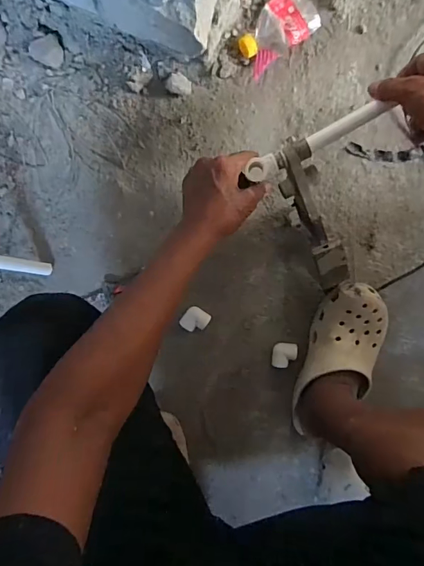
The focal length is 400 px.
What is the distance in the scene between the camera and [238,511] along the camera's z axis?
2.439ft

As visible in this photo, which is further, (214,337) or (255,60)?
(214,337)

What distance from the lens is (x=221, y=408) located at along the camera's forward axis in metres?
0.728

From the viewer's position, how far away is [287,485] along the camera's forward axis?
74.3 cm

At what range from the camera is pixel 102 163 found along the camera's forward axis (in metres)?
0.672

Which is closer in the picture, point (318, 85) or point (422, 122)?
point (422, 122)

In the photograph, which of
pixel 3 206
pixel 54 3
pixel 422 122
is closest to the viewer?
pixel 422 122

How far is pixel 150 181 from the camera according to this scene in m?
0.665

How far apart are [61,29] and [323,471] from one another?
2.777 feet

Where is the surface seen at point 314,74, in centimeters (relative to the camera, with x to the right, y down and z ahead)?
(16.4, -33.4, 64.1)

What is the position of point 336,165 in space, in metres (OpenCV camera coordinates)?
(0.207, -0.194, 0.661)

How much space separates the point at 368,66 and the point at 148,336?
56.1cm

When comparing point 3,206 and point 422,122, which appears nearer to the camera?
point 422,122

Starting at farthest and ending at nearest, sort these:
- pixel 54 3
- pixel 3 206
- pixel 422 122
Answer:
pixel 3 206 > pixel 54 3 > pixel 422 122

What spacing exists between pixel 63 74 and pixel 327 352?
625 millimetres

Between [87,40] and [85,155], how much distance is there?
0.575 ft

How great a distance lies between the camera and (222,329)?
71.6cm

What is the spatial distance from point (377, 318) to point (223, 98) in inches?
16.88

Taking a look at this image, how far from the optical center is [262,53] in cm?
62.2

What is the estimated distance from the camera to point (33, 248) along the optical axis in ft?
2.318

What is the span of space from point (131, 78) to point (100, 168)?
0.149 m

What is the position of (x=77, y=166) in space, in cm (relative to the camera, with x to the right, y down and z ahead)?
(-22.8, -19.7, 67.7)

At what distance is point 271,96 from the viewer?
0.645 m
